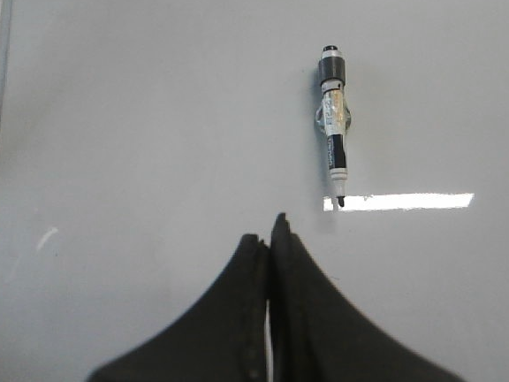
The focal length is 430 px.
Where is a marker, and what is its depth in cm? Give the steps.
Location: (333, 114)
Endpoints: (333, 46), (333, 186)
Span in the image = 186 − 46 = 140 px
True span ≈ 11.7 cm
Depth = focal length × true span / span in the image = 430 × 11.7 / 140 = 35.9 cm
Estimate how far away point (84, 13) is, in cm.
41.4
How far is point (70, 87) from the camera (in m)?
0.40
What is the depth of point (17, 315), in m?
0.37
